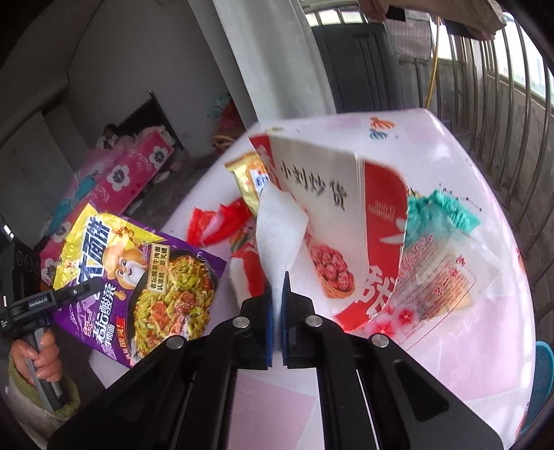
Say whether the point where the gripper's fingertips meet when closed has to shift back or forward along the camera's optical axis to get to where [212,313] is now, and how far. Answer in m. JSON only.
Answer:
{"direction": "forward", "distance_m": 0.095}

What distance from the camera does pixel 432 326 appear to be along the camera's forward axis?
0.14 meters

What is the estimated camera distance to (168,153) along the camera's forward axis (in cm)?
204.8

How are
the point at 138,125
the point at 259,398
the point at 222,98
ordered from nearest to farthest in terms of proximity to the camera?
the point at 259,398, the point at 222,98, the point at 138,125

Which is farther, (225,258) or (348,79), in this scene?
(348,79)

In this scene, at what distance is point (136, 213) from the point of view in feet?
5.97

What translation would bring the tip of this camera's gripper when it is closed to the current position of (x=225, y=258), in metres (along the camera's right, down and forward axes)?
(-0.067, 0.005, 0.150)

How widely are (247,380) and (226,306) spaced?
9.0 centimetres

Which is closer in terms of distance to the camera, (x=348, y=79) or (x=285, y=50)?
(x=285, y=50)

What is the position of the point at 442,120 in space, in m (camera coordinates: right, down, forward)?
(1.263, -0.808, 1.075)

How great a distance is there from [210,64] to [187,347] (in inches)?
76.25

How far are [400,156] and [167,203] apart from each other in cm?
181.5

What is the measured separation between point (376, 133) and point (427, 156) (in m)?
0.14

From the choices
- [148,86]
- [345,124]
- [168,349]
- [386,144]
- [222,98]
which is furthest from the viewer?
[148,86]

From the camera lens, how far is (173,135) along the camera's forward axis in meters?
2.04

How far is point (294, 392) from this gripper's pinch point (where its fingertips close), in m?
0.10

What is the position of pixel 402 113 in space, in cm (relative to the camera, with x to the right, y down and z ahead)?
(34.9, -31.2, 44.5)

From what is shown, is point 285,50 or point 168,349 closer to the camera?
point 168,349

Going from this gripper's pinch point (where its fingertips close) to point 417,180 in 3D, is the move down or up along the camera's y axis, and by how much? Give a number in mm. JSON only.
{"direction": "up", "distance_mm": 107}

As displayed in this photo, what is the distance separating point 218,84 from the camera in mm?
1459

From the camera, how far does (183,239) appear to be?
338 millimetres

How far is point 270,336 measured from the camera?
78 mm

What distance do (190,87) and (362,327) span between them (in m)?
2.12

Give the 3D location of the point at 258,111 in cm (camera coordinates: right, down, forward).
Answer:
(-7.0, -49.1, 80.5)

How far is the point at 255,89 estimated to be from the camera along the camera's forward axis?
748 mm

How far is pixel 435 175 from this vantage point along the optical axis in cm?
25.3

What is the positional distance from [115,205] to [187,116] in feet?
3.64
